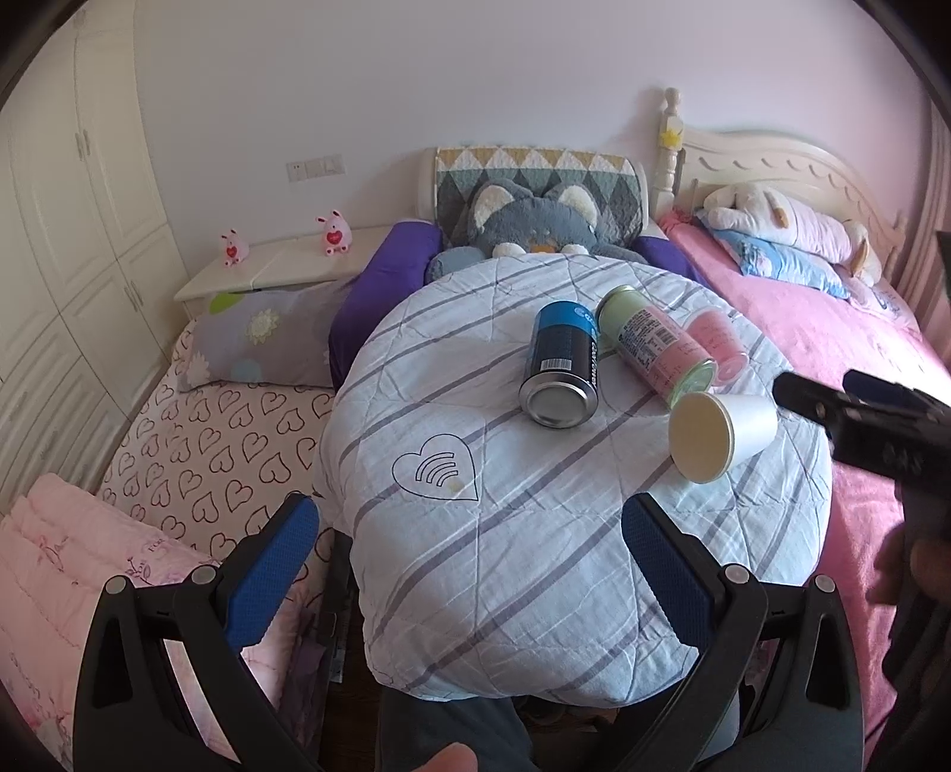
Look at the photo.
<question>How wide must the gripper open to fit around the blue Cool Towel can at [559, 389]?</question>
<answer>Looks like 0.058 meters.</answer>
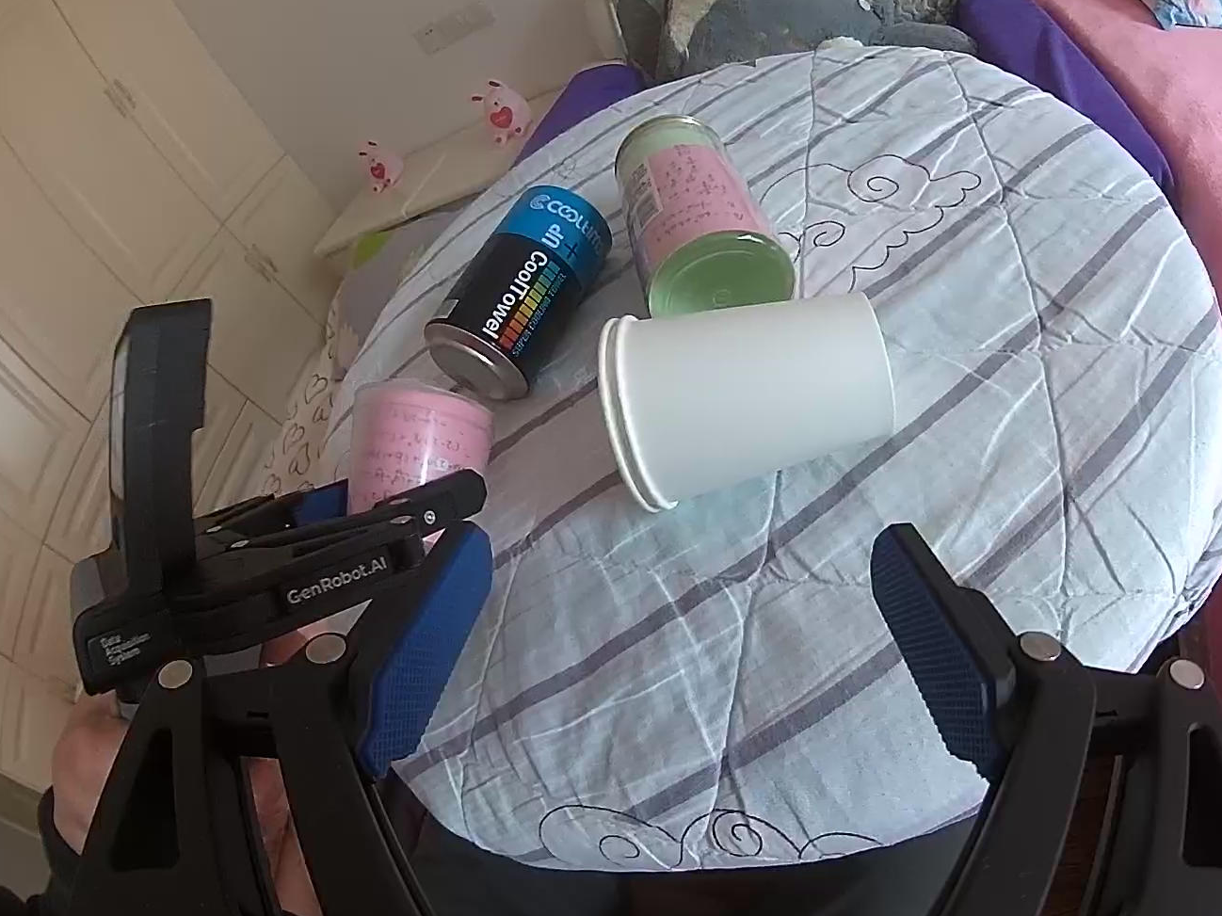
<question>How wide must the gripper open to fit around the white paper cup at [728, 394]?</question>
<answer>Looks like 0.057 meters.</answer>
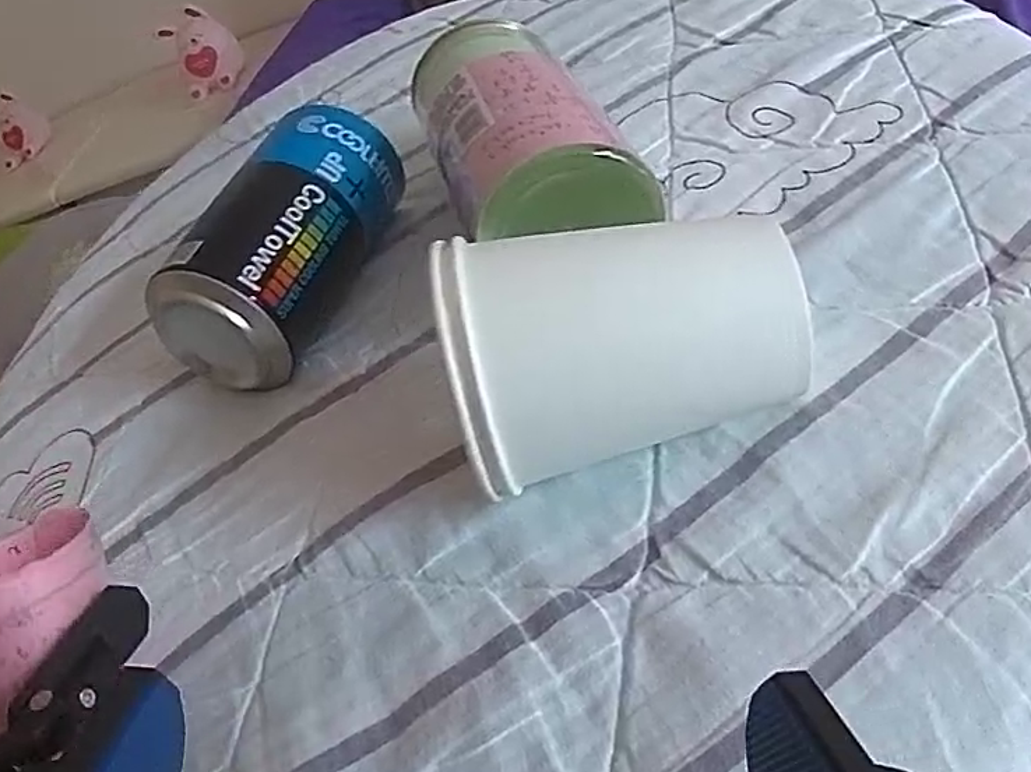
<question>How wide must the gripper open to fit around the blue-black can at [278, 247]?</question>
<answer>Looks like 0.063 meters.</answer>
